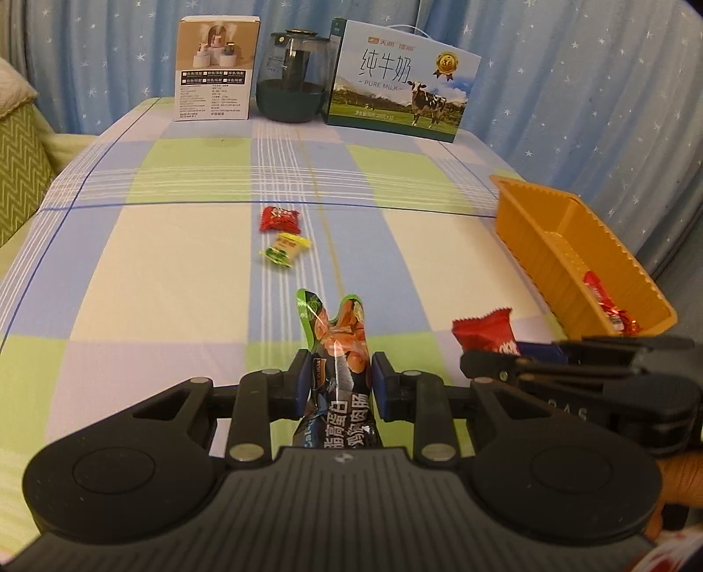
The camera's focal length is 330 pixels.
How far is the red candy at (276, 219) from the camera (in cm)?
32.1
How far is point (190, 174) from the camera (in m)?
0.355
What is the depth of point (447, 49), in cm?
47.5
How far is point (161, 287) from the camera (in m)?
0.239
